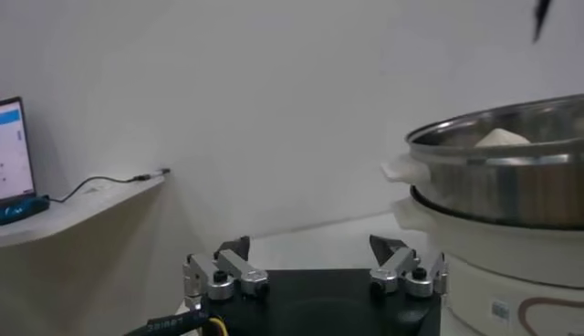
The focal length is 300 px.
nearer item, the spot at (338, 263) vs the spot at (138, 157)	spot at (338, 263)
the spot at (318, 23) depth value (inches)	25.6
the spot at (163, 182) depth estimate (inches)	29.6
